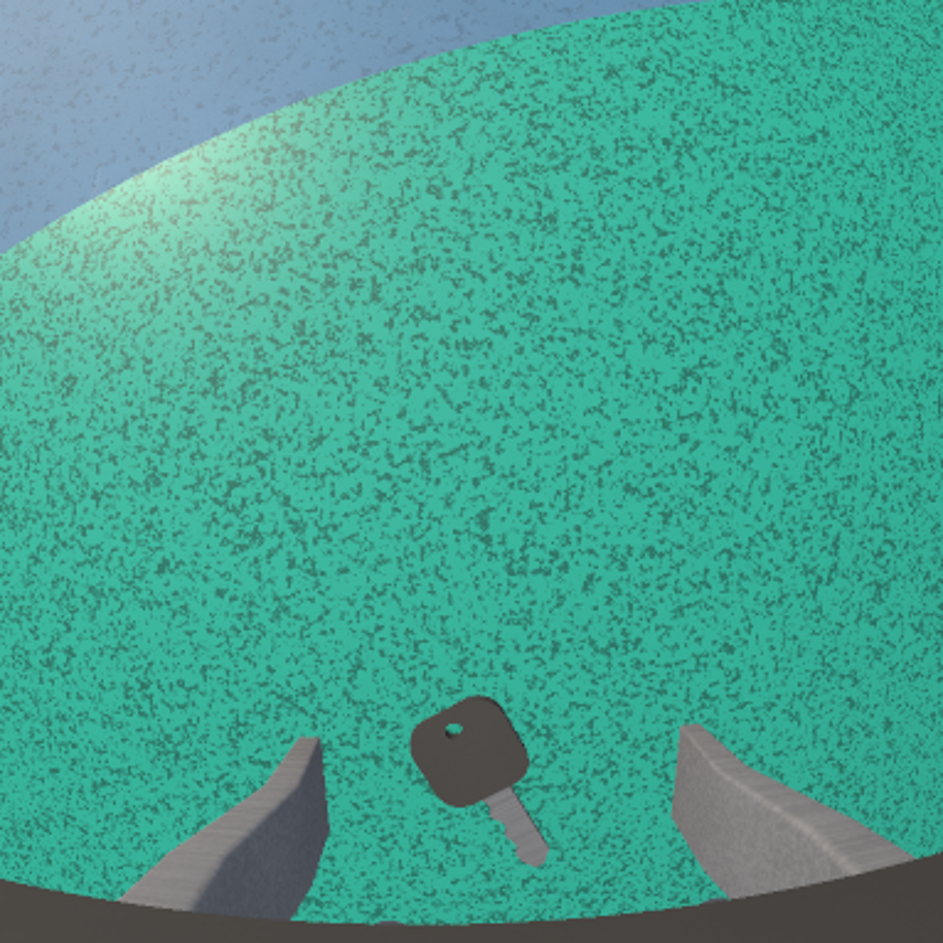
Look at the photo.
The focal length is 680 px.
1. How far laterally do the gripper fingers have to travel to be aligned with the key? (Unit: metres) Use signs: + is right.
-0.005
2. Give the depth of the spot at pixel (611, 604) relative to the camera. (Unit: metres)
0.143
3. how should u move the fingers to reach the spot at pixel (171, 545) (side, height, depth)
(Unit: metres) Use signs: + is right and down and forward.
(-0.072, -0.049, +0.011)
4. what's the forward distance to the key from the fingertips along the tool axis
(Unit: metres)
0.007
